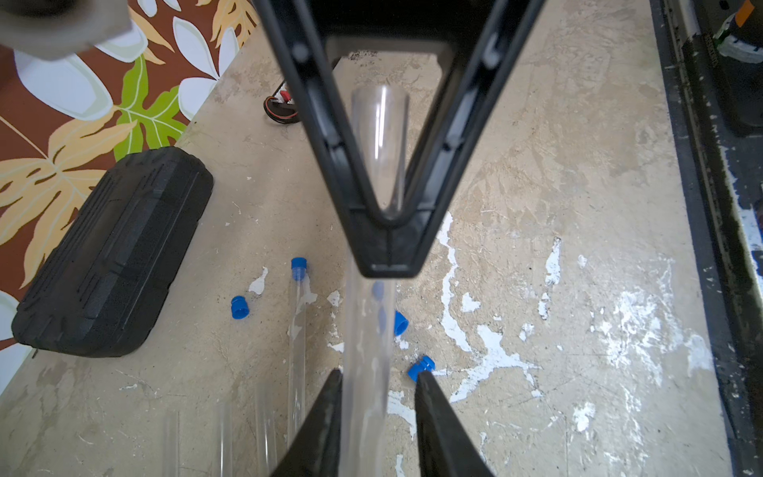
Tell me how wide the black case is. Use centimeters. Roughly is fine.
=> roughly 14 centimetres
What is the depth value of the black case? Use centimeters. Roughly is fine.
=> roughly 29 centimetres
